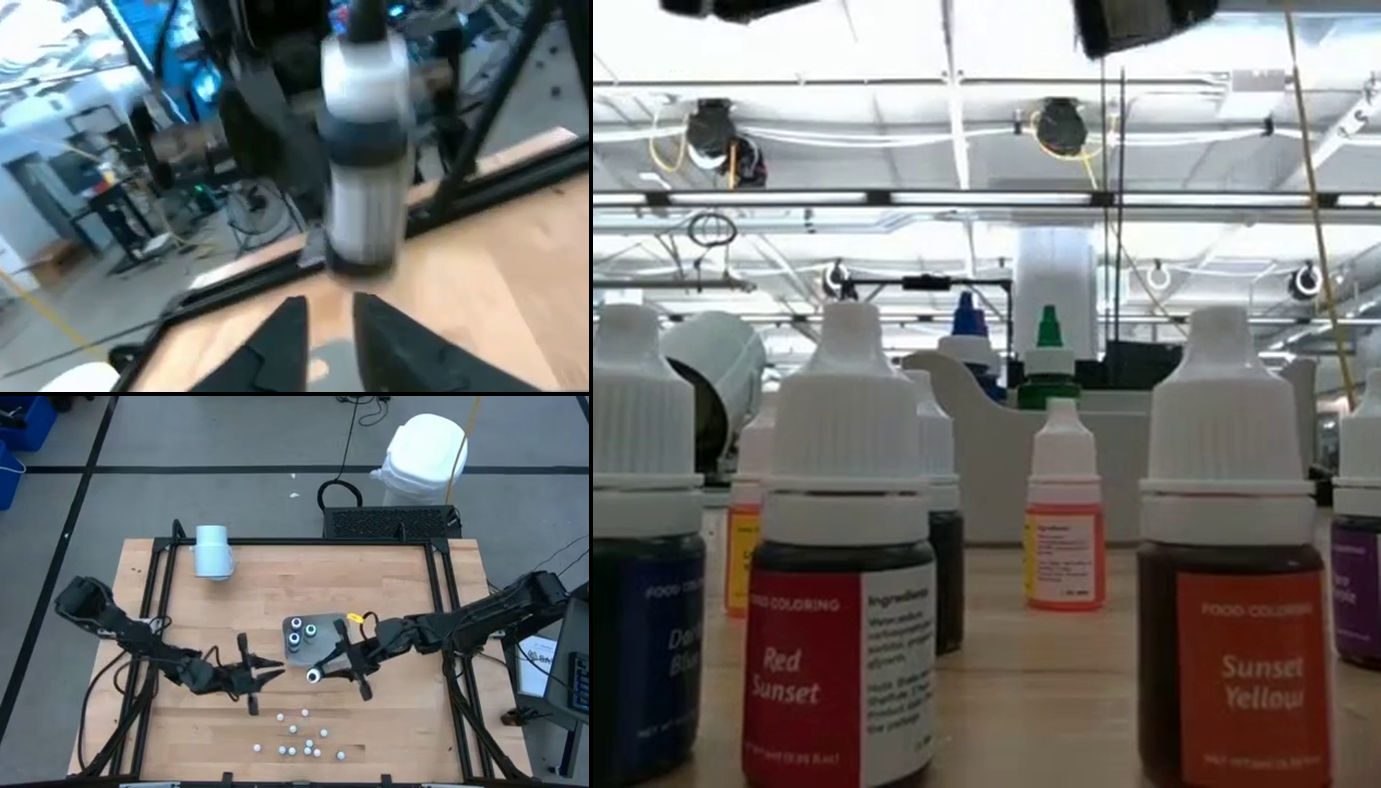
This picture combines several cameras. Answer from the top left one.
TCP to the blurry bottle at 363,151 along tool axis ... 4.0 cm
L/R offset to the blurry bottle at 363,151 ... right by 1.4 cm
